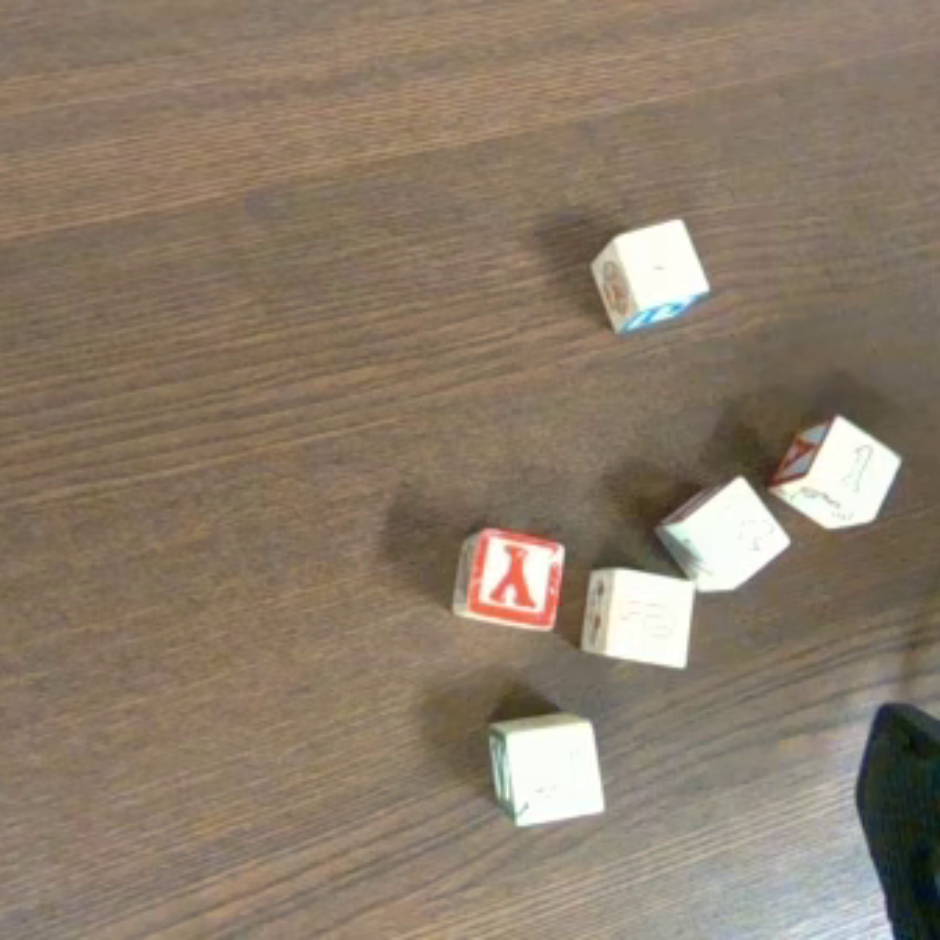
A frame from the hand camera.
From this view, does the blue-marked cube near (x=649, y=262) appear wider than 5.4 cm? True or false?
false
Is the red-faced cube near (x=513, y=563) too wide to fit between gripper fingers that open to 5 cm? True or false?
false
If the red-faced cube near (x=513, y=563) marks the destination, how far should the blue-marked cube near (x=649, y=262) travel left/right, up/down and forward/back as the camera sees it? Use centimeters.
left 5.5 cm, down 11.0 cm, back 3.1 cm
